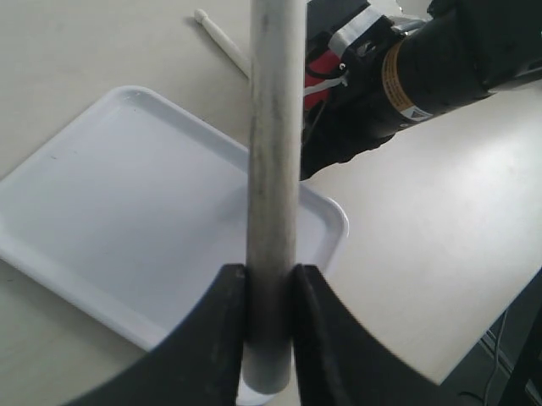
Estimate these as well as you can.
Compared with the spot at pixel 465,47, the spot at pixel 53,150 is farther from the lens by 12.5 centimetres.
The distance between the lens and the spot at pixel 535,231 is 45.2 centimetres.
The depth of the spot at pixel 69,140 is 36.7 centimetres.
The spot at pixel 324,370 has a depth from the camera of 6.9 centimetres.
The spot at pixel 516,129 has a depth from the camera of 53.2 centimetres.
As the crow flies, the spot at pixel 516,129 to the spot at pixel 324,370 is 56.2 centimetres.
